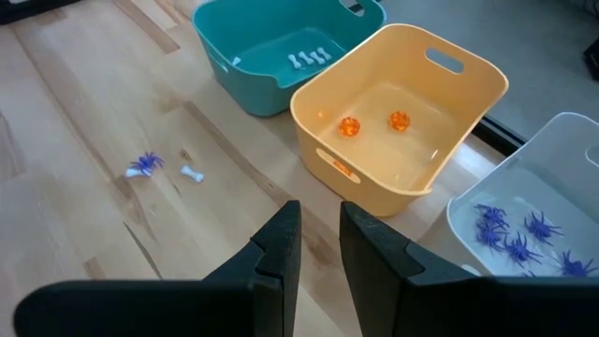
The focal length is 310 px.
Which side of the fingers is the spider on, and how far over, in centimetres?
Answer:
17.3 centimeters left
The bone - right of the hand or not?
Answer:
no
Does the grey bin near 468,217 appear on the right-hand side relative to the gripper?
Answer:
yes
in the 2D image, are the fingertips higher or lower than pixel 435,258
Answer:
higher
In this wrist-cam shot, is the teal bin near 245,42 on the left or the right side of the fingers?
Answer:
left
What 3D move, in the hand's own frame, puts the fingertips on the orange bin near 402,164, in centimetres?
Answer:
10.4 centimeters right, 5.8 centimeters down, 21.5 centimeters forward
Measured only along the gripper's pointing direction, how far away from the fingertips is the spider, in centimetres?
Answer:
20.4 centimeters
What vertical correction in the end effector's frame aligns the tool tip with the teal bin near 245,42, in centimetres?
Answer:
6.9 centimeters up
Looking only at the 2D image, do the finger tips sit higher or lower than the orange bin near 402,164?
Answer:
lower
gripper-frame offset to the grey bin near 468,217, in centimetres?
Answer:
15.8 centimeters right, 9.6 centimeters down, 16.7 centimeters forward
